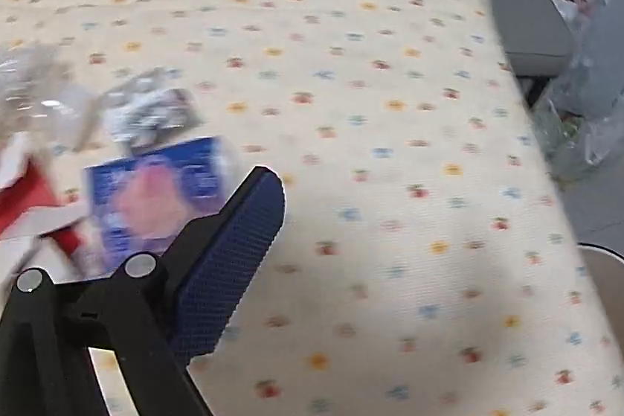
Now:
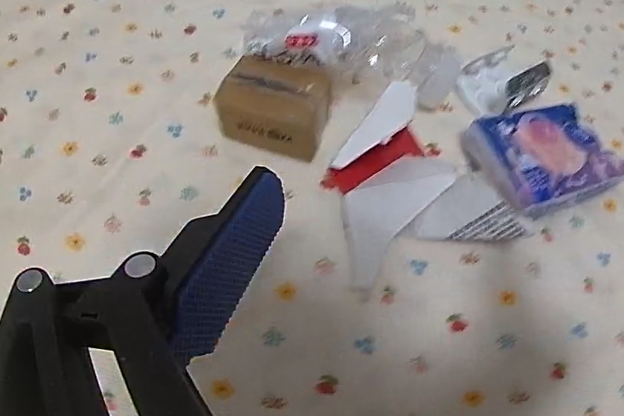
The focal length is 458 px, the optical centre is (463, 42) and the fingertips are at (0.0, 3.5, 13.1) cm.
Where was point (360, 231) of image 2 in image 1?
[2, 280]
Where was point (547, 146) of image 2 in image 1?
[151, 199]
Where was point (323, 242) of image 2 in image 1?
out of view
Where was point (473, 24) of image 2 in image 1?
[159, 35]
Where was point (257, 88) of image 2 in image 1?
out of view
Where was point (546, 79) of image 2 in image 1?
[184, 108]
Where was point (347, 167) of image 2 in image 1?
out of view
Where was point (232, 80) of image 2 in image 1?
out of view
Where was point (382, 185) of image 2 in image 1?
[10, 238]
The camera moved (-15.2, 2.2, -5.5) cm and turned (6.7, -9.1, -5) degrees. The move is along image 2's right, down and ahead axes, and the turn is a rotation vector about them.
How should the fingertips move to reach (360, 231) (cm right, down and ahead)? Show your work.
Same point in image 1: (2, 280)
Lens distortion: too large to triangulate
Depth ≈ 17.3 cm
Right of the camera ≈ -4.2 cm
Down from the camera ≈ 7.7 cm
Offset = (right, down, depth) - fingertips = (-4.2, 7.7, 17.3) - (0.0, 3.5, 13.1) = (-4.2, 4.2, 4.2) cm
Between the fingers? no
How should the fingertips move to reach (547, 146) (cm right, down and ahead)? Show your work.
Same point in image 1: (151, 199)
Lens distortion: too large to triangulate
Depth ≈ 21.4 cm
Right of the camera ≈ 4.1 cm
Down from the camera ≈ 5.0 cm
Offset = (right, down, depth) - fingertips = (4.1, 5.0, 21.4) - (0.0, 3.5, 13.1) = (4.1, 1.5, 8.3) cm
Between the fingers? no
